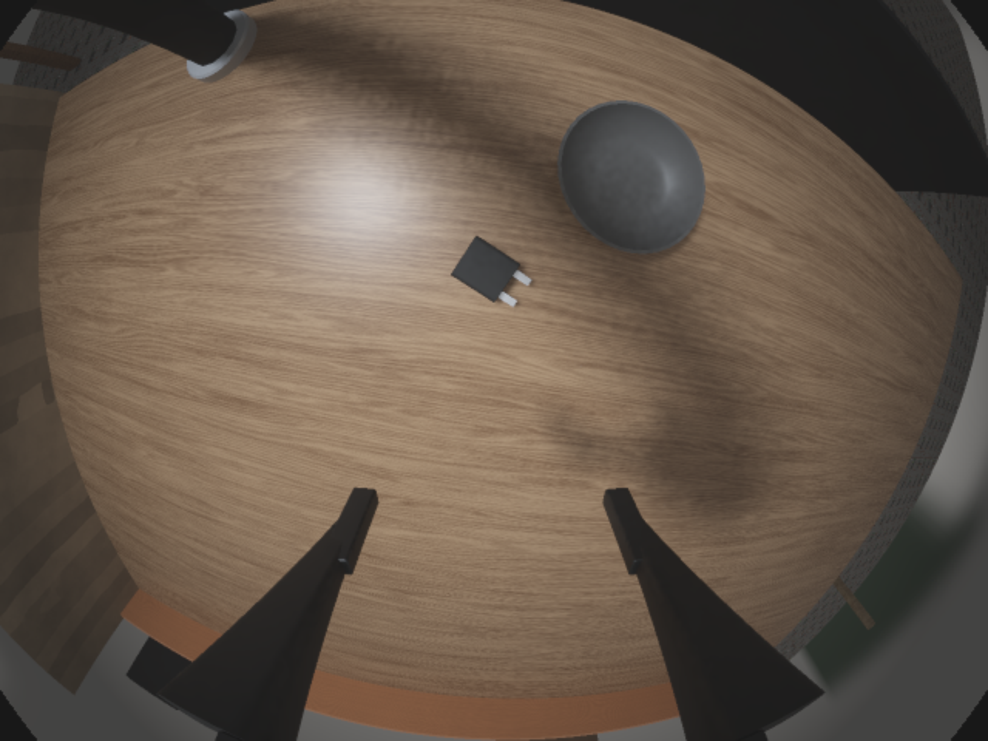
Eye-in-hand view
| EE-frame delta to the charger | left by 2 mm, then up by 60 mm, then forward by 204 mm |
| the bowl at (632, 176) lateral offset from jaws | right by 125 mm |
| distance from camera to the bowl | 276 mm |
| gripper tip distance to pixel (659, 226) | 277 mm |
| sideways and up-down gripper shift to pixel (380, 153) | left by 96 mm, then up by 169 mm |
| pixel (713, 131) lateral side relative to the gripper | right |
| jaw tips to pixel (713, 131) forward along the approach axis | 225 mm |
